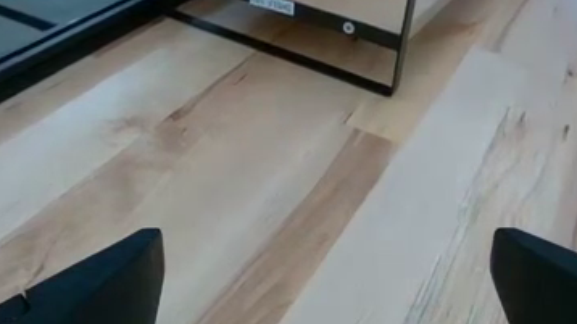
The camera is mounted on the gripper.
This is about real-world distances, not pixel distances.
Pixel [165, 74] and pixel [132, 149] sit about 3.4 in from each other.
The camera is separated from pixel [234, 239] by 10.1 in.
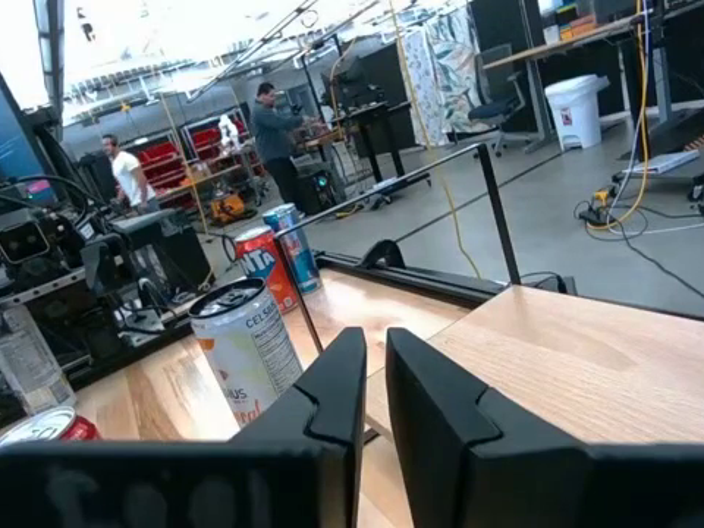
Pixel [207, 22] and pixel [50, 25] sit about 80.5 in from each other.
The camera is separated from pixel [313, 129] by 198.2 in.
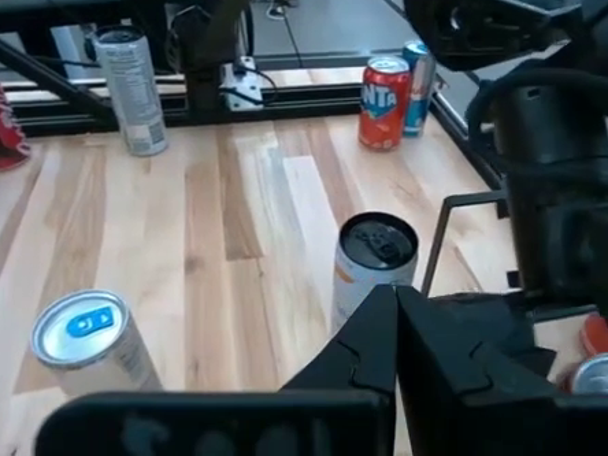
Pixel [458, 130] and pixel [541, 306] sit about 20.7 in from each other.
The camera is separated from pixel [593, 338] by 13.5 in.
